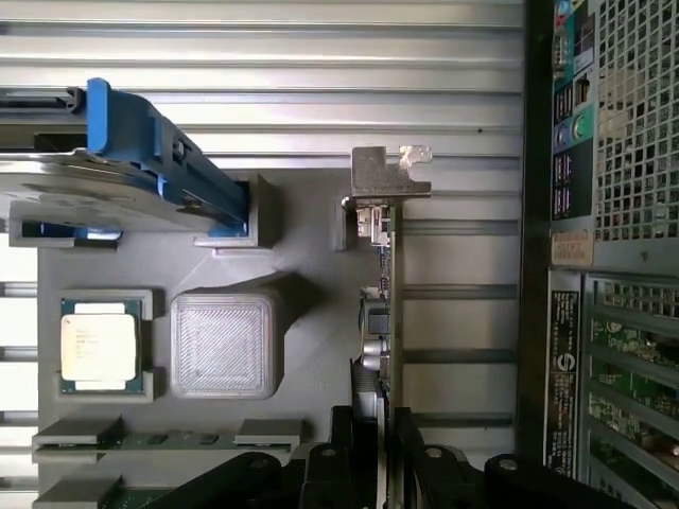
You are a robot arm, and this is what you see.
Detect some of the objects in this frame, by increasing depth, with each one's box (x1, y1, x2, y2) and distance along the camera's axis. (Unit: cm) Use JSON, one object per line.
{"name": "clear plastic box", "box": [171, 291, 282, 399], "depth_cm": 10.3}
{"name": "CPU processor", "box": [56, 289, 156, 403], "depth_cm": 22.7}

